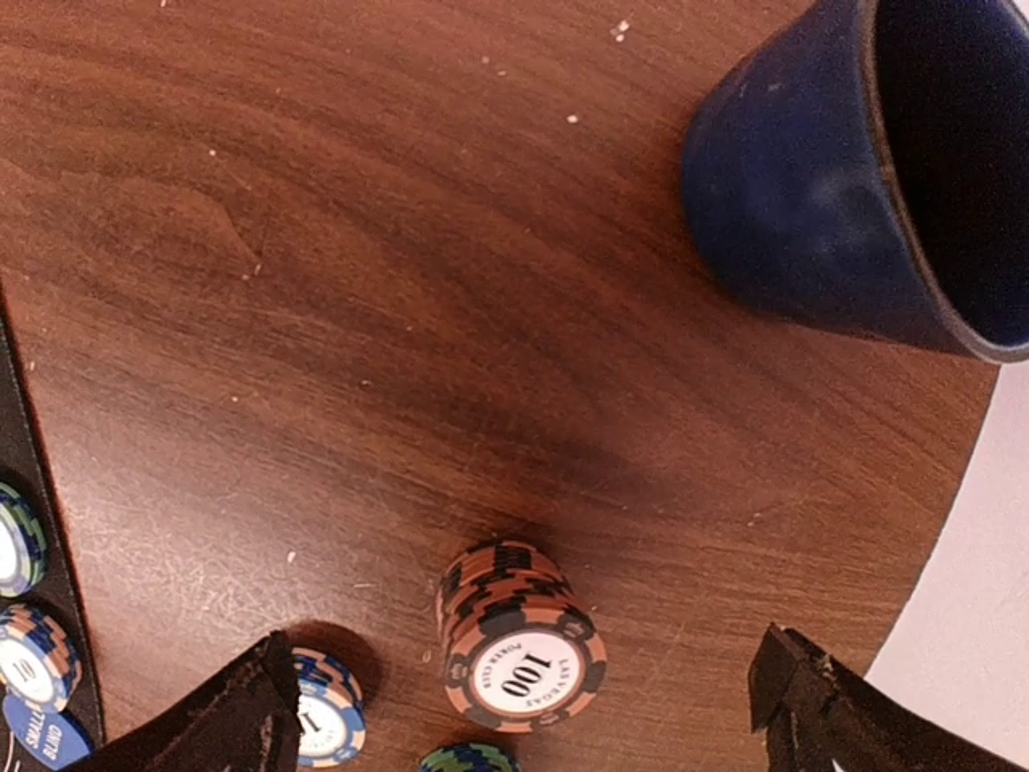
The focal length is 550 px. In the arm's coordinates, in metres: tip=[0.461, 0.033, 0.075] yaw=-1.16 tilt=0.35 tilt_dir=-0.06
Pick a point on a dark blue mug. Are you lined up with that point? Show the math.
Dark blue mug: at (856, 161)
Going straight down, the gripper lands at: (511, 607)
Error right in the image ≈ 0.051 m
Error up in the image ≈ 0.090 m
Image right, in the arm's axes = (cos(yaw), sin(yaw)) = (cos(-1.16), sin(-1.16)) = (0.399, -0.917)
Image up, in the arm's axes = (-sin(yaw), cos(yaw)) = (0.917, 0.399)
Move = error right · image right + error up · image up = 0.051 · (0.399, -0.917) + 0.090 · (0.917, 0.399) = (0.103, -0.011) m
Target = tip + move = (0.461, 0.033) + (0.103, -0.011) = (0.564, 0.022) m
Length of the move = √(0.103² + (-0.011)²) = 0.104 m
Lined up (within 0.02 m)? 0.104 ≥ 0.02, so no
